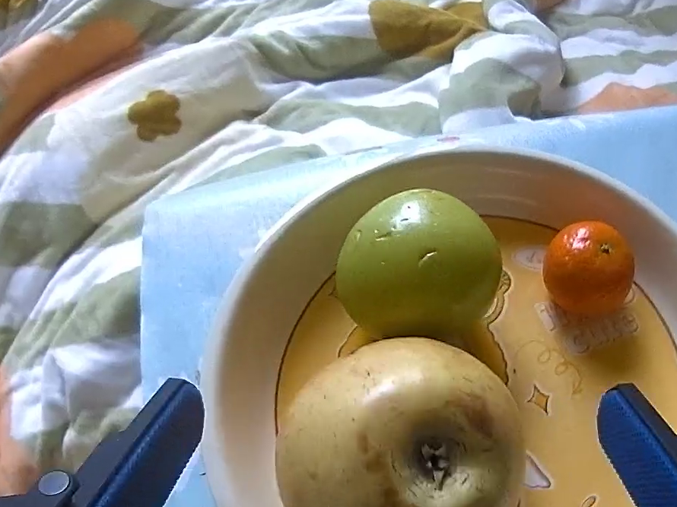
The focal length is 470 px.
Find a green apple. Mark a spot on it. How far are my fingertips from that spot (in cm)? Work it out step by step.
Where the fingertips would meet: pixel (402, 371), depth ≈ 13.1 cm
Green apple: pixel (421, 263), depth ≈ 14.4 cm
Forward = object depth - fingertip depth = 14.4 - 13.1 = 1.3 cm
Right of the fingertips ≈ 0.6 cm
Down from the fingertips ≈ -3.0 cm
Straight-line distance = √(forward² + right² + down²) = √(1.3² + 0.6² + (-3.0)²) = 3.3 cm
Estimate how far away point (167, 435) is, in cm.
8.8
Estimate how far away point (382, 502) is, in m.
0.092
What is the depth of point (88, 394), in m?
0.314
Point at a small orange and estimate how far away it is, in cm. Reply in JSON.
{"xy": [589, 260], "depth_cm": 16.2}
